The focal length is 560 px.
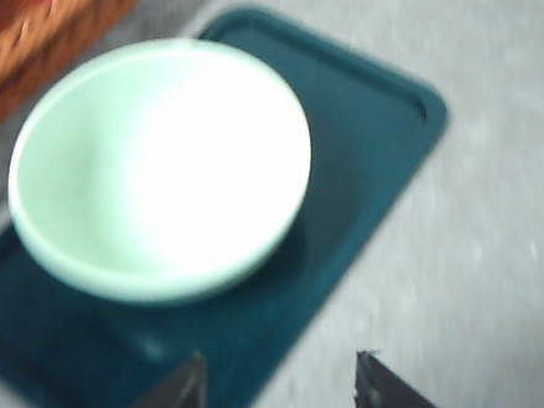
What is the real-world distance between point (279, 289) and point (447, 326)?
8.5 cm

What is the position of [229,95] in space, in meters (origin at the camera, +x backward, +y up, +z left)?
(-0.288, 0.055, 0.021)

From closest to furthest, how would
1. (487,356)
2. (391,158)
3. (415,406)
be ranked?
(415,406) → (487,356) → (391,158)

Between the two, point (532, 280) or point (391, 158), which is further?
point (391, 158)

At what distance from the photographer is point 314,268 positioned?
289 millimetres

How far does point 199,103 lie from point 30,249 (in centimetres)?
11.9

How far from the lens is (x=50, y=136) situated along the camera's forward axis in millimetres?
271

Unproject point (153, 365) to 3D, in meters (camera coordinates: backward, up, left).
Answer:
(-0.267, -0.078, 0.057)

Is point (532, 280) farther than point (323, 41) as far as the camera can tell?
No

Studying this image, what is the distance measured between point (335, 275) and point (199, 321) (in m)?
0.07

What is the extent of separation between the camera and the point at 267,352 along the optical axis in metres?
0.27

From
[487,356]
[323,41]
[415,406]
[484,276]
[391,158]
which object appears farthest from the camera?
[323,41]

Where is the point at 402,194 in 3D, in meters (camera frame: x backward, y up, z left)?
(-0.312, 0.005, -0.073)

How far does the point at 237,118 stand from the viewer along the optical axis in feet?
0.96

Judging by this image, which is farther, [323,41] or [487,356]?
[323,41]

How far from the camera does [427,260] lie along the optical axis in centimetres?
29.2

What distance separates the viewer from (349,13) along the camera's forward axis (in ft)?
1.25

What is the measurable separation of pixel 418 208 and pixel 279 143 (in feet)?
0.29

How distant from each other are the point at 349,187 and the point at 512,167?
0.306 feet

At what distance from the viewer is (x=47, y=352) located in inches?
10.75

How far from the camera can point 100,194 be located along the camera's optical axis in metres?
0.29

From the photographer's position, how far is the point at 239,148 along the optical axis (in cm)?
29.6

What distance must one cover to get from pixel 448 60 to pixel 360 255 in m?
0.15
